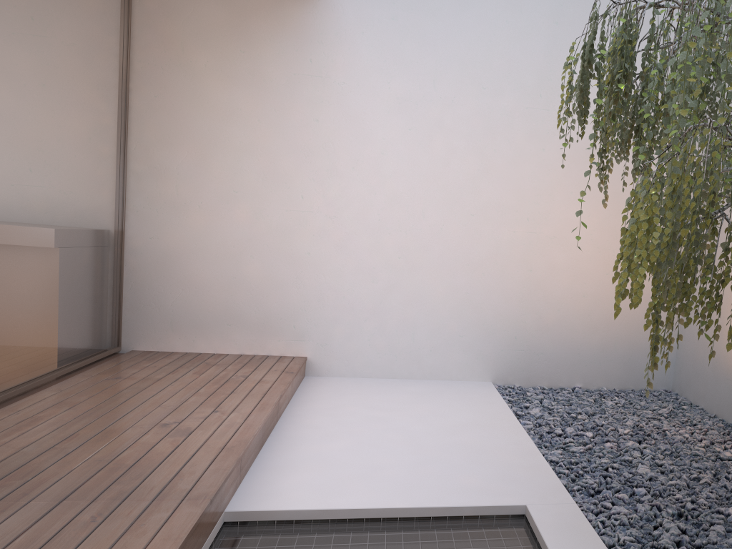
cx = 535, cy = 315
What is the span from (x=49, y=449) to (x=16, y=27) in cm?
185

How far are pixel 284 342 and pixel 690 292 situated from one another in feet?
10.4

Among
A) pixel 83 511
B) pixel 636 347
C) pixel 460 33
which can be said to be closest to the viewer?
pixel 83 511

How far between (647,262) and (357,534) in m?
1.41

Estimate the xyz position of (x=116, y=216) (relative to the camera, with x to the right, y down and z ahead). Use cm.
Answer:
(-258, -60, 369)

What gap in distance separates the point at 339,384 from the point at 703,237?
3083mm

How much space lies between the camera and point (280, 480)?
2.43 m

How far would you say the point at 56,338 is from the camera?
311cm

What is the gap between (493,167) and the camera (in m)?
4.28

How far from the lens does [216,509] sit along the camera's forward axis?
6.63 ft

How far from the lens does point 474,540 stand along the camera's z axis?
2179mm

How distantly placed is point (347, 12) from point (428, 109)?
78 centimetres

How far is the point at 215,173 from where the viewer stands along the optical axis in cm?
387

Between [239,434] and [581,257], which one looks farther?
[581,257]

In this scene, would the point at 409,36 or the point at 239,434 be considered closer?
the point at 239,434

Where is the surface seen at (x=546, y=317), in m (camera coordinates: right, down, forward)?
(0.09, 0.01, 4.52)

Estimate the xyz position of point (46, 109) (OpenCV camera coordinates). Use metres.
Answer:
(-2.35, -0.98, 2.86)

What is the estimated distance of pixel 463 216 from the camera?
14.0ft

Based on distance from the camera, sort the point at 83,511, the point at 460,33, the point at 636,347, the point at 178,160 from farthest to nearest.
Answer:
1. the point at 636,347
2. the point at 460,33
3. the point at 178,160
4. the point at 83,511

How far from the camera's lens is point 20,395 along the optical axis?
9.33 feet

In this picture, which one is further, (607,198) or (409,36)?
(409,36)

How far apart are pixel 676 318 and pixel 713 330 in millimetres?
501

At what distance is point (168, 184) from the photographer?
12.5 ft
